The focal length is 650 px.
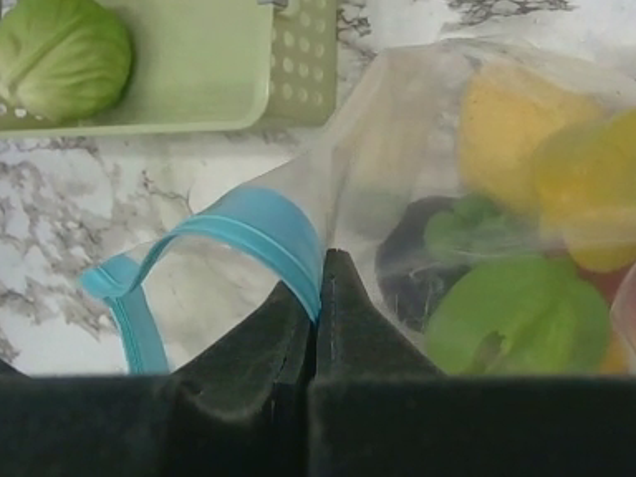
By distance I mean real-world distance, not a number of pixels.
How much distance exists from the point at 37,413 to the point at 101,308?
0.550 meters

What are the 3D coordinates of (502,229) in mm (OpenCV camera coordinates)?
(77, -4, 268)

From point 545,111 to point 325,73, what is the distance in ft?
0.502

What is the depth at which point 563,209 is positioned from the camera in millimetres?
260

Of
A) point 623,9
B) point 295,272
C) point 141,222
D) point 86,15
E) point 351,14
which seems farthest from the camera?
point 141,222

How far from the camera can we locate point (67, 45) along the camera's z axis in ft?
1.489

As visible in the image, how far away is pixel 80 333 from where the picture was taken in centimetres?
57.6

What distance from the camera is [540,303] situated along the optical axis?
0.809 ft

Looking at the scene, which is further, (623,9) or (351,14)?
(351,14)

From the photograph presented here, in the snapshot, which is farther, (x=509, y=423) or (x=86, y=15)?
(x=86, y=15)

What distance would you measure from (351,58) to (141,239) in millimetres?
232

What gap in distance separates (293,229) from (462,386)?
98 millimetres

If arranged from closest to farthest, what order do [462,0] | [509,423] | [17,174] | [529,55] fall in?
1. [509,423]
2. [529,55]
3. [462,0]
4. [17,174]

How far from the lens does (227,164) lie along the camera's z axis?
0.466 meters

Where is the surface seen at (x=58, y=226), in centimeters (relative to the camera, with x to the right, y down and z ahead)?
(-22.9, -1.2, 58.8)

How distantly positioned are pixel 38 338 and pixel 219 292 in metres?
0.234

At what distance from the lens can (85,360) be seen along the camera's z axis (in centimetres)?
57.2

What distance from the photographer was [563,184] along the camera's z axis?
0.856 feet

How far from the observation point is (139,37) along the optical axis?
50.7cm

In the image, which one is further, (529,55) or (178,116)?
(178,116)

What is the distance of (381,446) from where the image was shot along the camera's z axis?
3.3 cm

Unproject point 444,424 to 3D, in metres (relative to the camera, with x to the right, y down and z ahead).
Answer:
(0.006, 0.009, 0.033)
